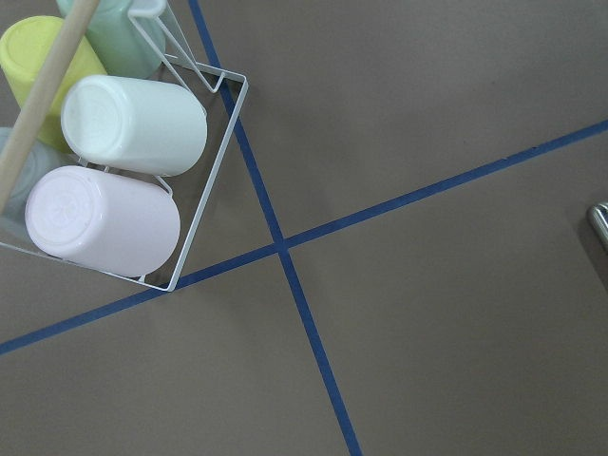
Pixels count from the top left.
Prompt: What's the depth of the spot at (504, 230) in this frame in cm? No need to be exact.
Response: 42

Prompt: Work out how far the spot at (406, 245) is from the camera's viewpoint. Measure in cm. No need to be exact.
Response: 42

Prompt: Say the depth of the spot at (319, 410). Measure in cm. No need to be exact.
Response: 39

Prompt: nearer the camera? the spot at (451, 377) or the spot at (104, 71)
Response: spot at (104, 71)

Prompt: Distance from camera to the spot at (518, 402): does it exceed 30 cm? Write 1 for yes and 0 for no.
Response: 1

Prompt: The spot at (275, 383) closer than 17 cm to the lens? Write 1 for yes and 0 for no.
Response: 0

